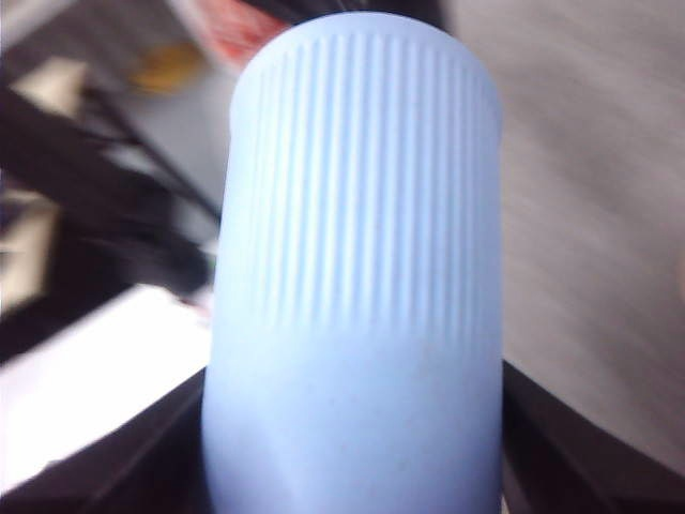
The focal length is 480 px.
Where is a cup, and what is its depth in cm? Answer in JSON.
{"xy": [358, 267], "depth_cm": 7.4}
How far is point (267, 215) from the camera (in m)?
0.080
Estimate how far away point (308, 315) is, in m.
0.073
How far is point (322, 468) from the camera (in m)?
0.069
